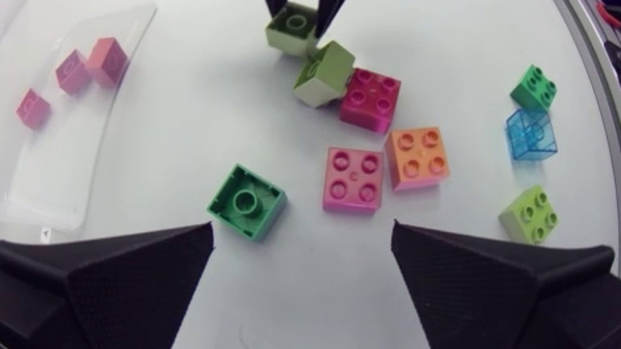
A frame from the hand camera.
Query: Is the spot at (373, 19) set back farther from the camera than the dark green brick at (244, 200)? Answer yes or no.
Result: yes
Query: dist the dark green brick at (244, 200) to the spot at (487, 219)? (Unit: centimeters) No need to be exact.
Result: ~15 centimeters
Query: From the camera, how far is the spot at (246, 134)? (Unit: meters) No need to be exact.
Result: ~0.19 meters
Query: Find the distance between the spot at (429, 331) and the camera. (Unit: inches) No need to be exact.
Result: ~3 inches
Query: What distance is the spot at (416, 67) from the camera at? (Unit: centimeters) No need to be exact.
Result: ~20 centimeters
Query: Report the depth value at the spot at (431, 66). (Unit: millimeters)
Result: ~203 millimeters
